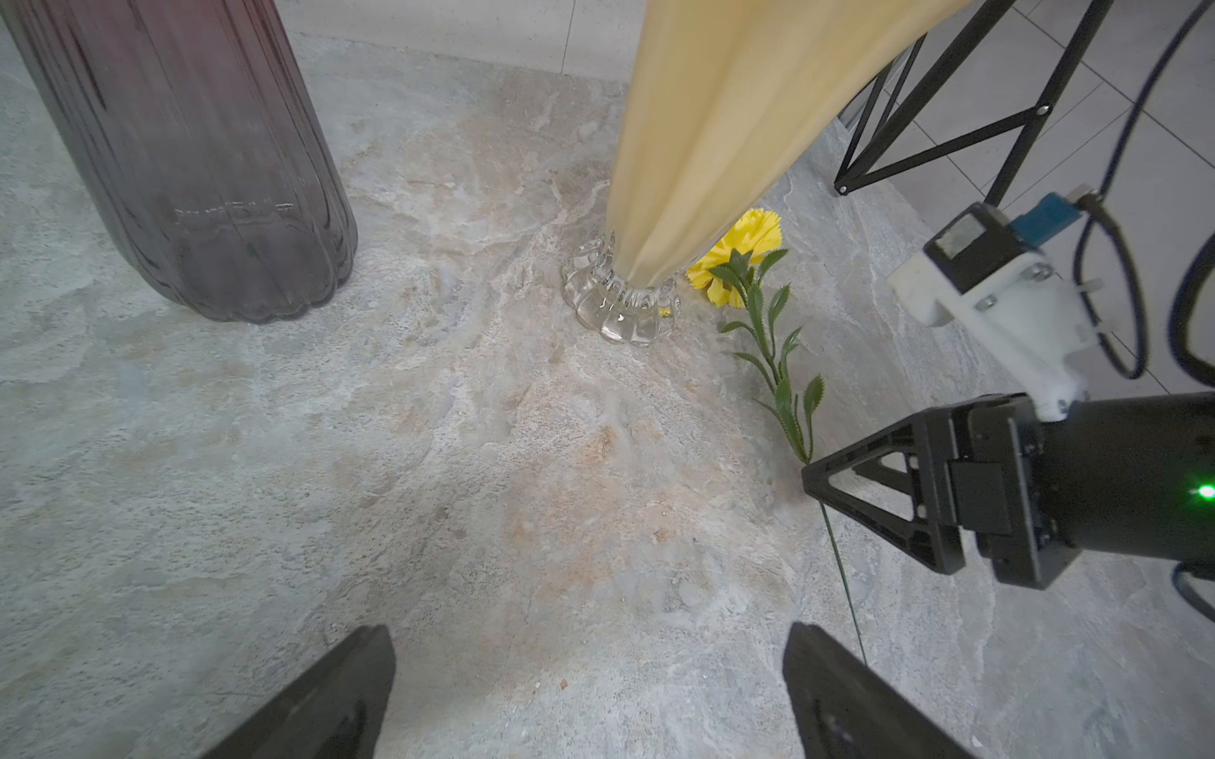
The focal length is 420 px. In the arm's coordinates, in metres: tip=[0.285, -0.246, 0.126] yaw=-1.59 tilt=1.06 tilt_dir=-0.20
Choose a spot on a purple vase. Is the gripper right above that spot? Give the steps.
Purple vase: pixel (171, 85)
Spot straight below the gripper: (513, 658)
Error right in the picture ≈ -0.145 m
Error up in the picture ≈ 0.150 m
Picture right, in the arm's axes = (cos(yaw), sin(yaw)) = (cos(-1.59), sin(-1.59)) = (-0.019, -1.000)
Picture up, in the arm's axes = (-sin(yaw), cos(yaw)) = (1.000, -0.019)
Move = error right · picture right + error up · picture up = -0.145 · (-0.019, -1.000) + 0.150 · (1.000, -0.019) = (0.153, 0.142) m
New position = tip + move = (0.285, -0.246) + (0.153, 0.142) = (0.438, -0.104) m
Distance to move = √(0.153² + 0.142²) = 0.209 m
Lined up (within 0.02 m)? 0.209 ≥ 0.02, so no
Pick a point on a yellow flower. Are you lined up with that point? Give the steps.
Yellow flower: pixel (753, 238)
Spot straight below the gripper: (513, 658)
Error right in the picture ≈ 0.153 m
Error up in the picture ≈ 0.264 m
Picture right, in the arm's axes = (cos(yaw), sin(yaw)) = (cos(-1.59), sin(-1.59)) = (-0.019, -1.000)
Picture up, in the arm's axes = (-sin(yaw), cos(yaw)) = (1.000, -0.019)
Move = error right · picture right + error up · picture up = 0.153 · (-0.019, -1.000) + 0.264 · (1.000, -0.019) = (0.261, -0.158) m
New position = tip + move = (0.285, -0.246) + (0.261, -0.158) = (0.546, -0.404) m
Distance to move = √(0.261² + (-0.158)²) = 0.305 m
Lined up (within 0.02 m)? 0.305 ≥ 0.02, so no
